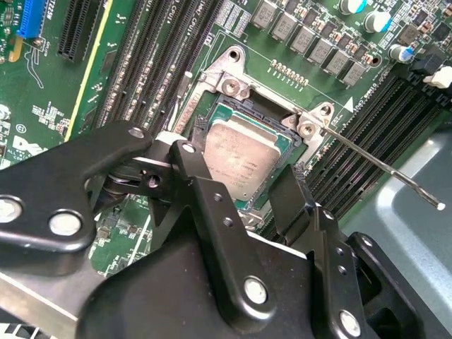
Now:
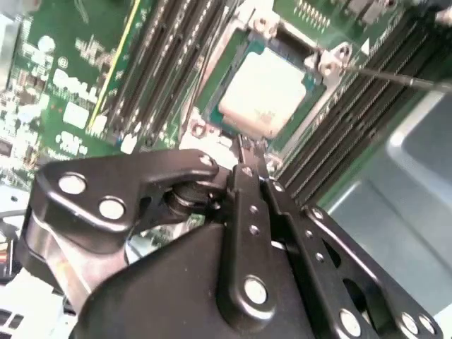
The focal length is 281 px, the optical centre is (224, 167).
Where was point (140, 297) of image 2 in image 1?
on the gripper
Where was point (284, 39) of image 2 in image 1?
[259, 100]
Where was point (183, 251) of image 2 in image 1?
on the gripper
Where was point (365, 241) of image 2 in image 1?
hidden
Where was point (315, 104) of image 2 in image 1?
[296, 163]
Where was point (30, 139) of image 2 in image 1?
out of view
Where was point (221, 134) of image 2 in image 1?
hidden
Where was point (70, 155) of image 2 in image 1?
hidden
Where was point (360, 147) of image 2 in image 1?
[347, 203]
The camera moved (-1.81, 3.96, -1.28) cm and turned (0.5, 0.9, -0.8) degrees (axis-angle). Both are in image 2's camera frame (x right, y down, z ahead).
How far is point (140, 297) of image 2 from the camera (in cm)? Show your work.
Match in image 1: it moves with the camera, so can't triangulate
Depth ≈ 5.7 cm
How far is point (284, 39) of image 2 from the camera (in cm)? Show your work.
Match in image 1: (259, 100)
Lens distortion: small
Corrected for the turn = (259, 100) rotated by (-0.5, -0.9, 0.8) degrees = (255, 103)
Disparity in y = 103 − 39 = 64 px
Pixels from centre = 103 − 167 = -64 px
Depth = (focal length × move down − pixels from centre × move ahead) ÷ disparity = (281 × 3.96 − (-64) × (-1.28)) ÷ 64 = (1112.76 − 81.92) ÷ 64 = 1030.84 ÷ 64 = 16.1 cm
